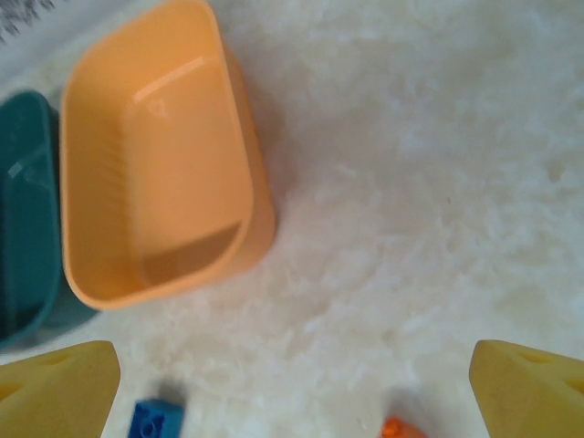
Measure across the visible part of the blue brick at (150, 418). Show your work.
Actual span: about 3.6 cm
Edge pixels: (132, 418), (182, 418)
Span in the image = 182 - 132 = 50 px
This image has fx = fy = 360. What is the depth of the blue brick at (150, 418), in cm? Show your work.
Depth = focal length * actual span / span in the image = 360 * 3.6 / 50 = 25.9 cm
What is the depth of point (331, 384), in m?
0.242
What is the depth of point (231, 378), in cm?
26.9
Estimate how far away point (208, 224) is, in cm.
30.6
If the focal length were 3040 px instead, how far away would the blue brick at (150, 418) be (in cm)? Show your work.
Depth = focal length * actual span / span in the image = 3040 * 3.6 / 50 = 218.9 cm
